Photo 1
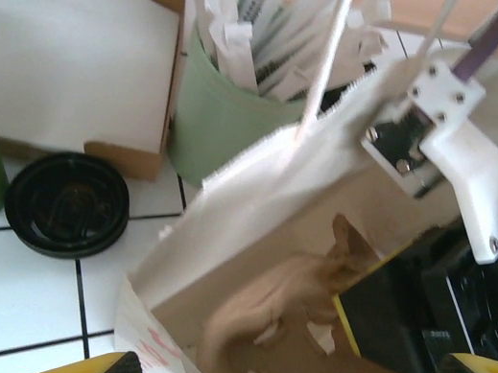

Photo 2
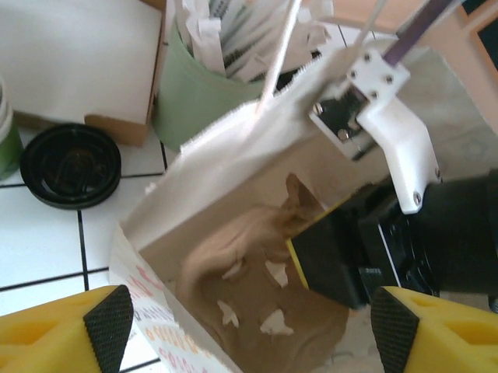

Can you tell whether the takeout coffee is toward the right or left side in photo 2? Left.
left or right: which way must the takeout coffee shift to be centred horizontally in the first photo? Right.
